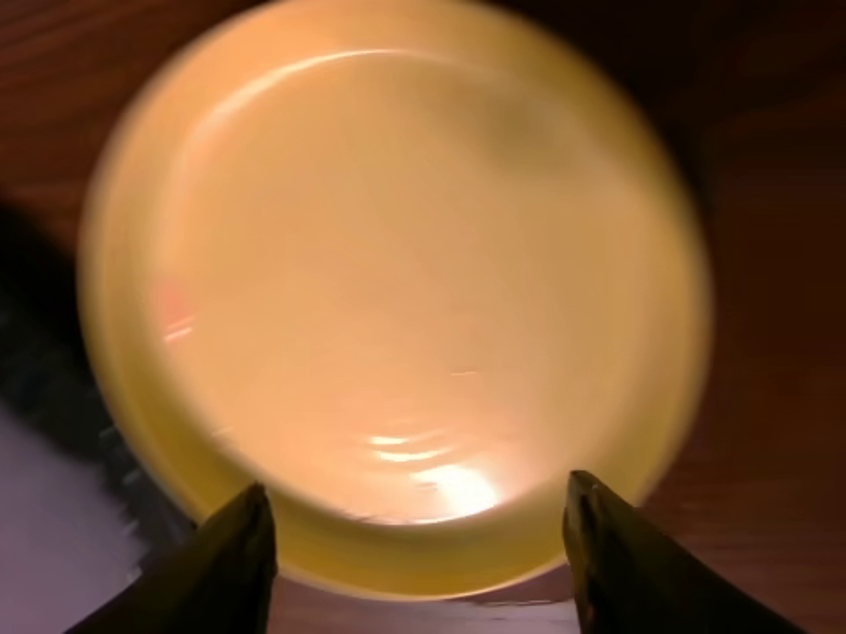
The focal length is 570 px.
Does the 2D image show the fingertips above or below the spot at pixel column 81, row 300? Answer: below
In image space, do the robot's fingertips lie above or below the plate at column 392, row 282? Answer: below
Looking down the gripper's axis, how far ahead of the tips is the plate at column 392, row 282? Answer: about 0.102 m
